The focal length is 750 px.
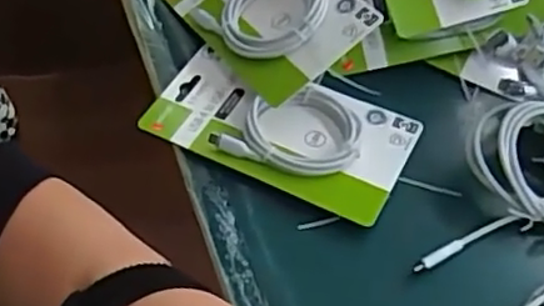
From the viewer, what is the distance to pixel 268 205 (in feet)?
1.646

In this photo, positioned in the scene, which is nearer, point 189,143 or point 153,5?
point 189,143

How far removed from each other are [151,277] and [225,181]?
230mm

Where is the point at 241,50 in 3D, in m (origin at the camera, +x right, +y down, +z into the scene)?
(-0.022, -0.075, 0.551)

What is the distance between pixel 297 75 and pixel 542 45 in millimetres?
159

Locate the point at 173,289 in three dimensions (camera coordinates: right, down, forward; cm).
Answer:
(-3.7, 5.1, 27.8)

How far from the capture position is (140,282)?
282 mm

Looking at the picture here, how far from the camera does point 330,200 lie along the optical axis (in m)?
0.495

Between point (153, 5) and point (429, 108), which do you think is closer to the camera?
point (429, 108)

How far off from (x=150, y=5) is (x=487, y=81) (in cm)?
27.6

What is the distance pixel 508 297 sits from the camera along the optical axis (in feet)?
1.591

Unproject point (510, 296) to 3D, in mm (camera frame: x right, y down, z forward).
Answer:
(151, 91, 486)

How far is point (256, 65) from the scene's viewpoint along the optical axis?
1.783 ft

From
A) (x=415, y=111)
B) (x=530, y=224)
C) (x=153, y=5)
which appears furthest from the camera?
(x=153, y=5)

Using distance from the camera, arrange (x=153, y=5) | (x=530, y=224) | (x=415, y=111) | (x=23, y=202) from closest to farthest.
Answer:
(x=23, y=202)
(x=530, y=224)
(x=415, y=111)
(x=153, y=5)

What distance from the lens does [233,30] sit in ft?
1.841

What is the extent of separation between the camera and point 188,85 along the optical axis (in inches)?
21.99

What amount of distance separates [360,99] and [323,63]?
49mm

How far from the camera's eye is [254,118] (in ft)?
1.731

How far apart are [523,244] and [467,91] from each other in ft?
0.425

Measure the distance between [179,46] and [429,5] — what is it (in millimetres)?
194

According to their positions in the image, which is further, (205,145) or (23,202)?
(205,145)

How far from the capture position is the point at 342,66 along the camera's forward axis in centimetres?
56.5
